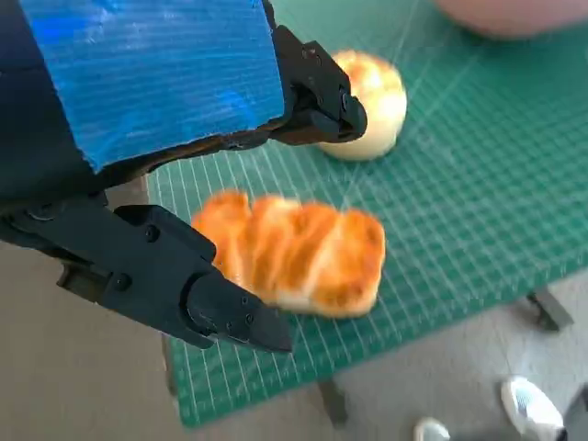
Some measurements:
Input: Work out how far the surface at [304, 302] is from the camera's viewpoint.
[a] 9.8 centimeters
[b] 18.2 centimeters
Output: [b] 18.2 centimeters
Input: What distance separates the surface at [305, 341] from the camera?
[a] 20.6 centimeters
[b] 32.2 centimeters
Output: [a] 20.6 centimeters
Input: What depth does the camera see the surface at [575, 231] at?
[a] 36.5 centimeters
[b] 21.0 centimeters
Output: [b] 21.0 centimeters
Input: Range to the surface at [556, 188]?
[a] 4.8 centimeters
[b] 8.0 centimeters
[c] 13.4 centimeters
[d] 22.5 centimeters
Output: [d] 22.5 centimeters
